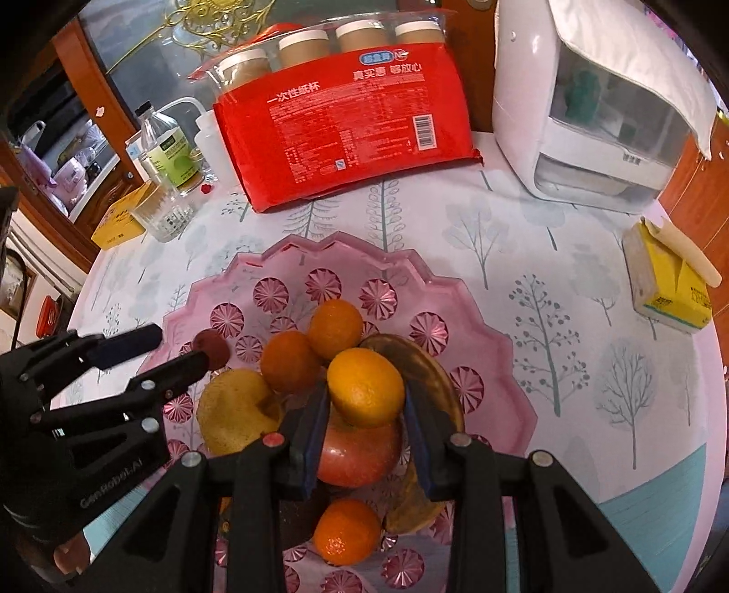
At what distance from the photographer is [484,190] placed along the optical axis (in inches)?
11.12

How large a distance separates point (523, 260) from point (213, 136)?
1.358 feet

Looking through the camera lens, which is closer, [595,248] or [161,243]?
[595,248]

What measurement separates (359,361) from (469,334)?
0.077 meters

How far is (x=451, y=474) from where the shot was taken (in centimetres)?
6.8

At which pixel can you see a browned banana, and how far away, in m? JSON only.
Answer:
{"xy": [428, 366], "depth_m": 0.152}

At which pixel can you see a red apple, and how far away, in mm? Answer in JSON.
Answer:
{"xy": [359, 455], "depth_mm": 138}

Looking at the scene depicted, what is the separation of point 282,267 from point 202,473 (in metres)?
0.162

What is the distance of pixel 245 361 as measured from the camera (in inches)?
8.34

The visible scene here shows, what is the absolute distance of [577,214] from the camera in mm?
252

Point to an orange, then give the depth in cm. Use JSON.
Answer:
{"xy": [367, 387], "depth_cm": 10.6}

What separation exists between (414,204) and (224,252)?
0.229m

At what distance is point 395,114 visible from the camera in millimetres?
236

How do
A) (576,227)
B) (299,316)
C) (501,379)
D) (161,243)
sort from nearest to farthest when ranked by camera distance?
(501,379) < (299,316) < (576,227) < (161,243)

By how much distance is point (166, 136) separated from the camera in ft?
0.957

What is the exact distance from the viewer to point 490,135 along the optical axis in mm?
338

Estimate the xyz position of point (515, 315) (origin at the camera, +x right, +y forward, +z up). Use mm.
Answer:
(129, 215, -1)

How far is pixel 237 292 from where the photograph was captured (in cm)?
20.2

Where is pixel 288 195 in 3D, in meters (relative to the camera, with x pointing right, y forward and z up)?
(-0.085, 0.282, 0.131)

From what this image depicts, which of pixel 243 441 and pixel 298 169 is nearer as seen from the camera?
pixel 243 441
